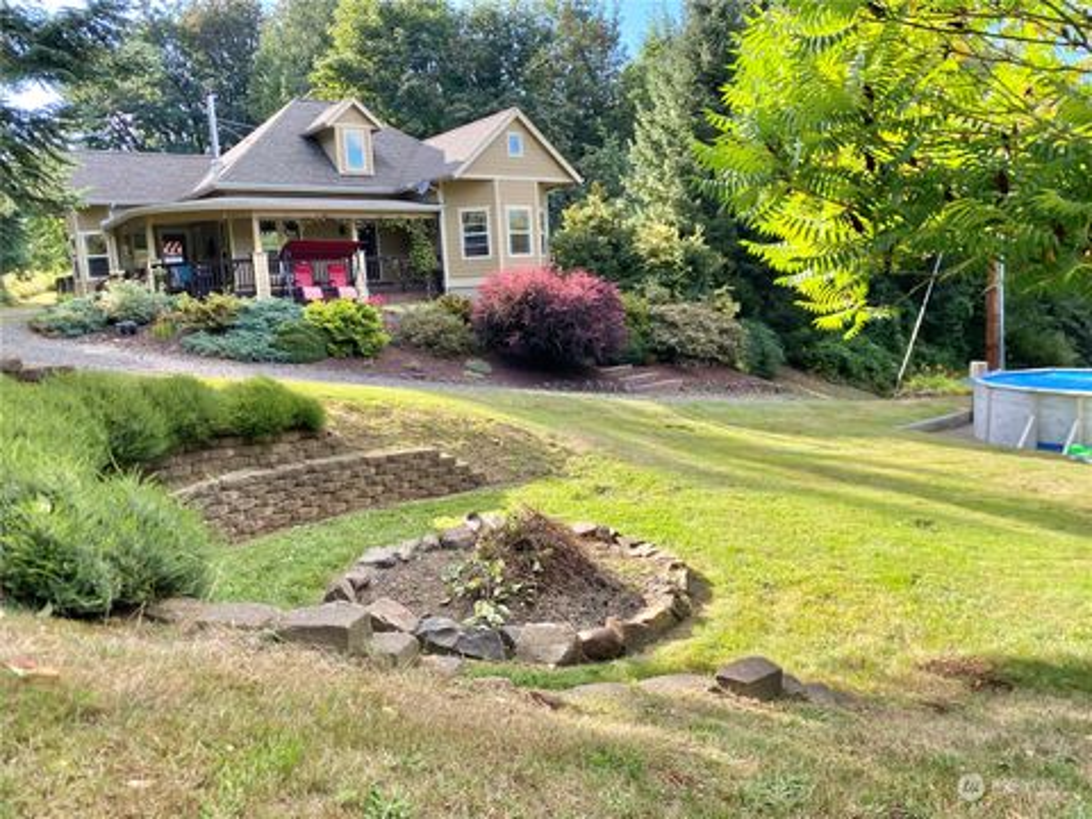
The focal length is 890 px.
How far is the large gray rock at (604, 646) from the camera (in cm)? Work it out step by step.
Opposite edges: (578, 644), (625, 644)
Physical span ≈ 31.0 cm
Span in pixels = 625 - 578 = 47 px
Distance = focal length * physical span / span in pixels = 890 * 31.0 / 47 = 587.0 cm
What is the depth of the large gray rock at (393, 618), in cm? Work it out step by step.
Opposite edges: (368, 613), (419, 617)
Physical span ≈ 32.7 cm
Span in pixels = sqrt((419 - 368)^2 + (617 - 613)^2) = 51 px
Distance = focal length * physical span / span in pixels = 890 * 32.7 / 51 = 570.6 cm
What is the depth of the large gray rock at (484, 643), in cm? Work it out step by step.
Opposite edges: (455, 644), (507, 653)
Physical span ≈ 34.0 cm
Span in pixels = sqrt((507 - 455)^2 + (653 - 644)^2) = 53 px
Distance = focal length * physical span / span in pixels = 890 * 34.0 / 53 = 570.9 cm
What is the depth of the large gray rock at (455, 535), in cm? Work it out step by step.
Opposite edges: (439, 541), (477, 532)
Physical span ≈ 34.3 cm
Span in pixels = sqrt((477 - 439)^2 + (541 - 532)^2) = 39 px
Distance = focal length * physical span / span in pixels = 890 * 34.3 / 39 = 782.7 cm
